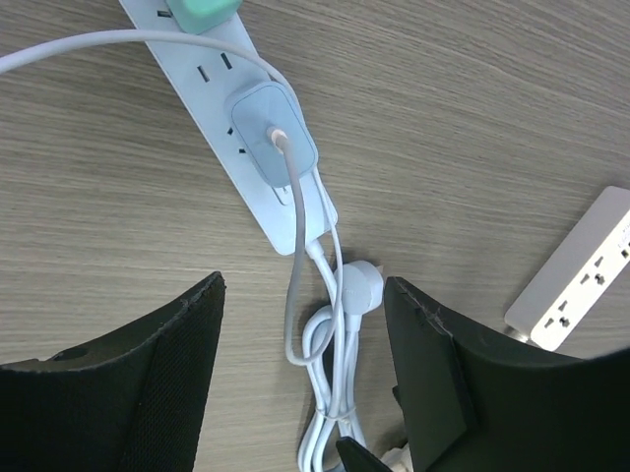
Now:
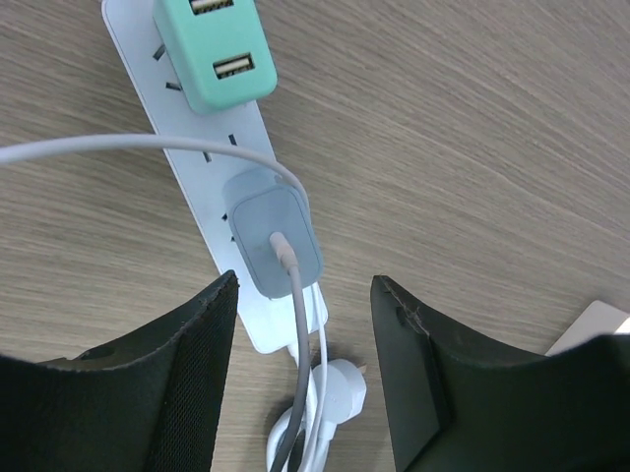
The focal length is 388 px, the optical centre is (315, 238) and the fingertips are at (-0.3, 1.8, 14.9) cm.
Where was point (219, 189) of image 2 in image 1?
[221, 106]
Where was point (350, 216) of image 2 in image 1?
[348, 125]
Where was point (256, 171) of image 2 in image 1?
[250, 84]
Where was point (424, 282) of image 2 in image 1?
[428, 182]
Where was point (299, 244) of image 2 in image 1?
[292, 134]
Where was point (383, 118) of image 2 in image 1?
[365, 23]
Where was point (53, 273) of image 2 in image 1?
[94, 205]
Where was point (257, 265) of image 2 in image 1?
[260, 159]
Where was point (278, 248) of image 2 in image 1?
[273, 135]
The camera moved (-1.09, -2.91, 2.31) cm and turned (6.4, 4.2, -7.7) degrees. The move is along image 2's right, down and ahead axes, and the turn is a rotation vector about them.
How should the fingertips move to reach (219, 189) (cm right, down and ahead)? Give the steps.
Same point in image 1: (221, 106)
Lens distortion: small
Corrected for the turn = (221, 106) rotated by (-6.4, -4.2, 7.7) degrees = (210, 138)
Disparity in y = 138 − 189 = -51 px
Pixels from centre = 138 − 238 = -100 px
Depth = (focal length × move down − pixels from centre × move ahead) ÷ disparity = (388 × (-2.91) − (-100) × 2.31) ÷ (-51) = (-1129.08 − (-231)) ÷ (-51) = -898.08 ÷ (-51) = 17.6 cm
Right of the camera = (x − centre x) × depth ÷ focal length = (219 − 315) × 17.6 ÷ 388 = -4.4 cm
Down from the camera = (y − centre y) × depth ÷ focal length = (189 − 238) × 17.6 ÷ 388 = -2.2 cm
From the fingertips = (right, down, depth) − fingertips = (-4.4, -2.2, 17.6) − (-0.3, 1.8, 14.9) = (-4.1, -4.0, 2.7) cm
Between the fingers? no
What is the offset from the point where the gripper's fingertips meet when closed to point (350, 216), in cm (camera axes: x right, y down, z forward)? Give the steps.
Same point in image 1: (348, 125)
Lens distortion: small
Corrected for the turn = (348, 125) rotated by (-6.4, -4.2, 7.7) degrees = (331, 174)
Disparity in y = 174 − 216 = -42 px
Pixels from centre = 174 − 238 = -64 px
Depth = (focal length × move down − pixels from centre × move ahead) ÷ disparity = (388 × (-2.91) − (-64) × 2.31) ÷ (-42) = (-1129.08 − (-147.84)) ÷ (-42) = -981.24 ÷ (-42) = 23.4 cm
Right of the camera = (x − centre x) × depth ÷ focal length = (350 − 315) × 23.4 ÷ 388 = 2.1 cm
Down from the camera = (y − centre y) × depth ÷ focal length = (216 − 238) × 23.4 ÷ 388 = -1.3 cm
From the fingertips = (right, down, depth) − fingertips = (2.1, -1.3, 23.4) − (-0.3, 1.8, 14.9) = (2.4, -3.1, 8.5) cm
Between the fingers? no
